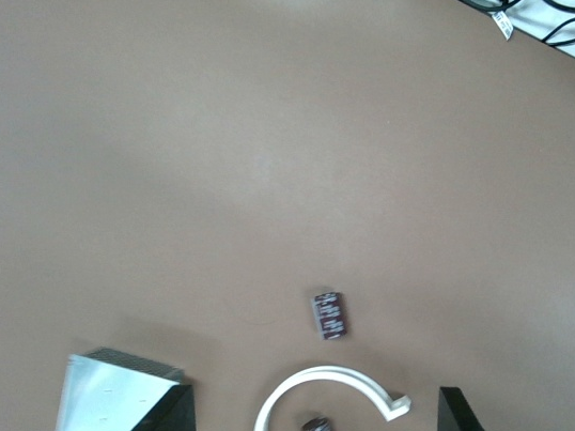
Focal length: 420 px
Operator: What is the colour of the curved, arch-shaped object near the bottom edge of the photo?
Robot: White
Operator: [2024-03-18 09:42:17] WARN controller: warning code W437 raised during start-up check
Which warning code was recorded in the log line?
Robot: The recorded warning code was W437.
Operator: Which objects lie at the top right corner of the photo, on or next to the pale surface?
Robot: Black cables lie on the pale surface in the top right corner.
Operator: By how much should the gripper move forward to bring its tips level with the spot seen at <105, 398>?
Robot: 0.284 m or so.
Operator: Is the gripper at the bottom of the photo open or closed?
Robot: The gripper is open.
